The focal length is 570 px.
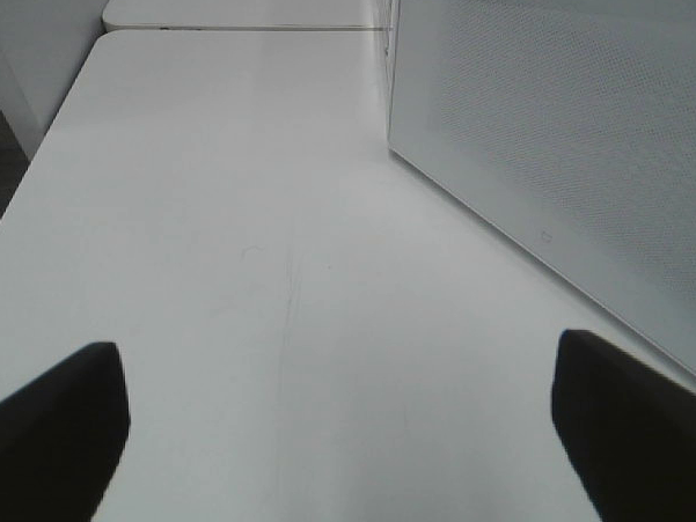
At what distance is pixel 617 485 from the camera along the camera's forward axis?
0.331ft

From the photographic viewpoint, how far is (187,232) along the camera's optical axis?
18.73 inches

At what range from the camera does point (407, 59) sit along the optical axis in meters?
0.44

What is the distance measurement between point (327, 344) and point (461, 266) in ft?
0.41

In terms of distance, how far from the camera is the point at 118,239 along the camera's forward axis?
47.0 centimetres

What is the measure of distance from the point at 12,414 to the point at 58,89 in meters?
0.60

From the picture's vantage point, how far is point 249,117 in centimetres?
57.5

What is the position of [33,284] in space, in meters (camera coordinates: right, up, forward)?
(-0.240, -0.017, 0.440)

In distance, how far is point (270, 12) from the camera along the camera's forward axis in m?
0.71

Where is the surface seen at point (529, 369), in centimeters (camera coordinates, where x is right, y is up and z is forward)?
(12.3, -7.4, 39.4)

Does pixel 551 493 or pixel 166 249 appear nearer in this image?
pixel 551 493

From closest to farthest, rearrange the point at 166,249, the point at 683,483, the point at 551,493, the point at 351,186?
the point at 683,483
the point at 551,493
the point at 166,249
the point at 351,186

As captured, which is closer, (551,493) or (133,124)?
(551,493)

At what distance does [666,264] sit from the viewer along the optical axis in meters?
0.35

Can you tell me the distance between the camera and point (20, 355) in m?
0.40

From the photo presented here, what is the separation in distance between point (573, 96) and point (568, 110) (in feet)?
0.03

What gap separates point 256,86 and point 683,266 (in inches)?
17.43

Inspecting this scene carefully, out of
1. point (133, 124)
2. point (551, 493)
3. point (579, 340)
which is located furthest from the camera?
point (133, 124)

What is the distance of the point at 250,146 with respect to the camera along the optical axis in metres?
0.55

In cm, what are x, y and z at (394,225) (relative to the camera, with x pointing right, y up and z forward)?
(3.9, 3.0, 48.0)

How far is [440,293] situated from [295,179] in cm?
17.3

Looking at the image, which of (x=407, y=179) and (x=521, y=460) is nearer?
(x=521, y=460)

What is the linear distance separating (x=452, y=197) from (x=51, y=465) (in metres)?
0.44
